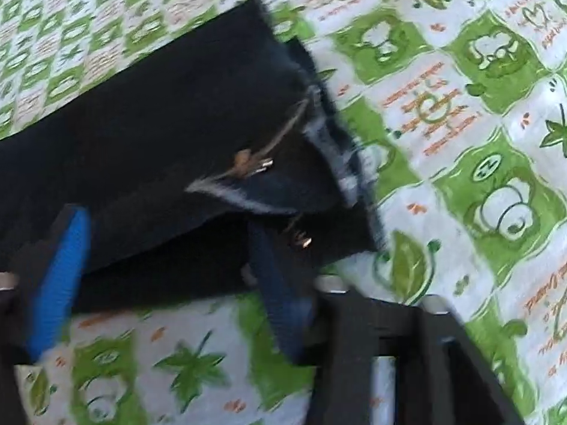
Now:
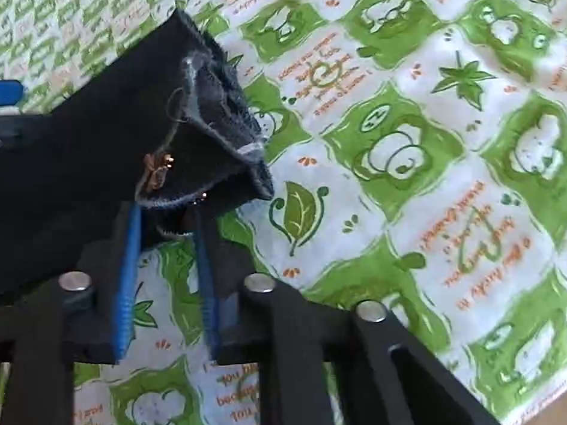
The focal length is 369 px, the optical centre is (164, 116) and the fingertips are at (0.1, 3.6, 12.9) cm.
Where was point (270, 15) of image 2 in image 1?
[366, 29]
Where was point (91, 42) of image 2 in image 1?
[137, 28]
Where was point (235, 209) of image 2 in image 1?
[333, 257]
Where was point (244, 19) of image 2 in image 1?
[334, 28]
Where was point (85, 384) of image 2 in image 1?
out of view
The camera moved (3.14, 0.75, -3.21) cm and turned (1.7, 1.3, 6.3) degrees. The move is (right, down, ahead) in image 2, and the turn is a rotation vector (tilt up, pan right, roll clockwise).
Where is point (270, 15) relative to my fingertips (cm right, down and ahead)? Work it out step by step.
Same point in image 1: (366, 29)
Lens distortion: too large to triangulate
Estimated depth ~ 19.4 cm
Right of the camera ~ 5.9 cm
Down from the camera ~ -5.6 cm
Offset = (right, down, depth) - fingertips = (5.9, -5.6, 19.4) - (0.1, 3.6, 12.9) = (5.8, -9.2, 6.5) cm
If I closed now, would that point be between the fingertips? no
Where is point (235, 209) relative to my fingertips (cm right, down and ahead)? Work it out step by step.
Same point in image 1: (333, 257)
Lens distortion: too large to triangulate
Estimated depth ~ 14.0 cm
Right of the camera ~ 2.8 cm
Down from the camera ~ 3.7 cm
Offset = (right, down, depth) - fingertips = (2.8, 3.7, 14.0) - (0.1, 3.6, 12.9) = (2.7, 0.1, 1.1) cm
If I closed now, would that point be between the fingertips? maybe
